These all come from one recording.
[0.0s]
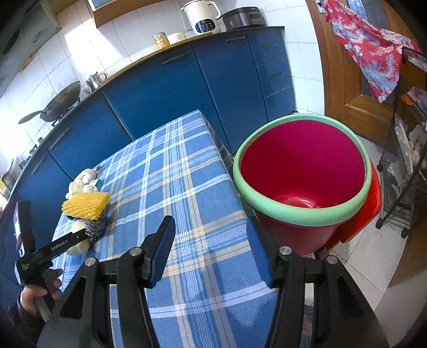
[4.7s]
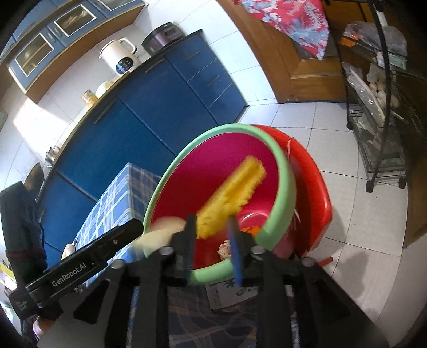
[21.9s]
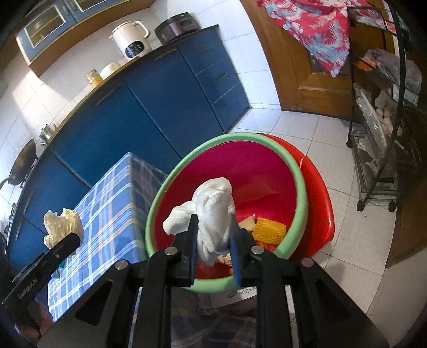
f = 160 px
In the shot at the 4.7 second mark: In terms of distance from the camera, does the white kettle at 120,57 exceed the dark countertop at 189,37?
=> No
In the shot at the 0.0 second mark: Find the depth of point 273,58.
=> 87.6 centimeters
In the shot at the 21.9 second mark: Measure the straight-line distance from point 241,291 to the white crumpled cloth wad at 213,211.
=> 34.6 centimeters
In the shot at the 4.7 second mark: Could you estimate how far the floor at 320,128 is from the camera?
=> 77.8 centimeters
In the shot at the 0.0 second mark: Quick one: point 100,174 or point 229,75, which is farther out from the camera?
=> Point 229,75
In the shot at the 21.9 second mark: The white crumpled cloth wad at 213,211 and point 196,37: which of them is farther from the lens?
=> Point 196,37
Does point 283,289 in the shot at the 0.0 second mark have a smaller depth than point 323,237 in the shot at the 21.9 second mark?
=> Yes
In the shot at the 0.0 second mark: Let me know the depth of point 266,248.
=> 8.0 centimeters
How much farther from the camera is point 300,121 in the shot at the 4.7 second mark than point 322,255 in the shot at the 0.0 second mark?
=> 58.9 centimeters
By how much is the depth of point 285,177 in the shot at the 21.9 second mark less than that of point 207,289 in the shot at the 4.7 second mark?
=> 12.4 centimeters
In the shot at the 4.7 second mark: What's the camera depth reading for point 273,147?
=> 18.9 centimeters
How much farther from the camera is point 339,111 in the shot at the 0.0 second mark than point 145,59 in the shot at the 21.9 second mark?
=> 23.8 centimeters
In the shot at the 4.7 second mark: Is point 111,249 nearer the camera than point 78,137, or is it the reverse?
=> Point 111,249
